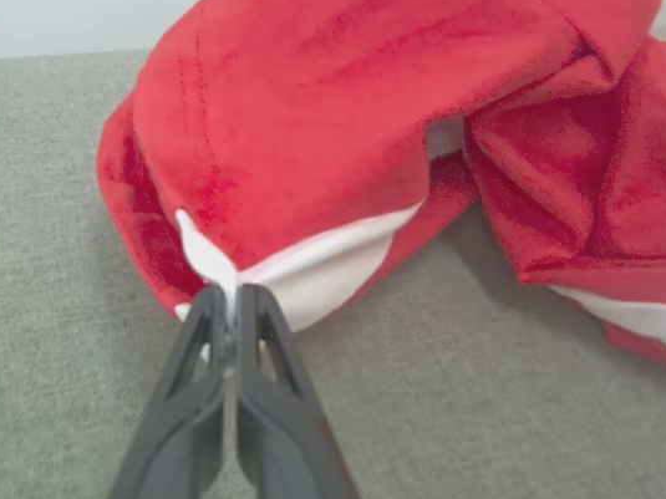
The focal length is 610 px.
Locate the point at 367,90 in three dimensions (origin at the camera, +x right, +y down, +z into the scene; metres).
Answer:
(0.008, -0.041, 0.164)

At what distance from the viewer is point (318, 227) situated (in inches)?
5.66

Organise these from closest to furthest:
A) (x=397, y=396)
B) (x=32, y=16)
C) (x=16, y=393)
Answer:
(x=16, y=393), (x=397, y=396), (x=32, y=16)

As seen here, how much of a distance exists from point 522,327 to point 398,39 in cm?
9.3

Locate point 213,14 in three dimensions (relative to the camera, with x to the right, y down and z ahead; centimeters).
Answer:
(-3.3, -6.4, 16.6)

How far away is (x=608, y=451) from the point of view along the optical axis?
0.169m

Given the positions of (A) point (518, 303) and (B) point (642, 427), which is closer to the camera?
(B) point (642, 427)

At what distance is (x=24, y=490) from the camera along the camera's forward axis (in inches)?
4.79

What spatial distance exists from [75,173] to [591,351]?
182 millimetres

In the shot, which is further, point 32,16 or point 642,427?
point 32,16

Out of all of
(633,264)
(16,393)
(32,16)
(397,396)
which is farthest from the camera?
(32,16)

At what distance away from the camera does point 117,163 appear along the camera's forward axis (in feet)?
0.523

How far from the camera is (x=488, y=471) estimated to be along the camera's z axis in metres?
0.156

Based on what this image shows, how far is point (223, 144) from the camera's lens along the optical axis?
151 mm

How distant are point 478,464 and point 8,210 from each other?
0.163 meters

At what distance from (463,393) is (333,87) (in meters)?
0.089

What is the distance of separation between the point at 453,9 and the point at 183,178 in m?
0.086

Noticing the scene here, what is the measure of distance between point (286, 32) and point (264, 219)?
57mm

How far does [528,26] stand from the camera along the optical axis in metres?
0.174

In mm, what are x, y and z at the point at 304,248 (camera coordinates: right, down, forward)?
(-7, 0, 139)

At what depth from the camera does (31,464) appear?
126 millimetres

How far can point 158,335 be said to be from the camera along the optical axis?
0.162m

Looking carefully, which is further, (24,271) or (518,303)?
(518,303)
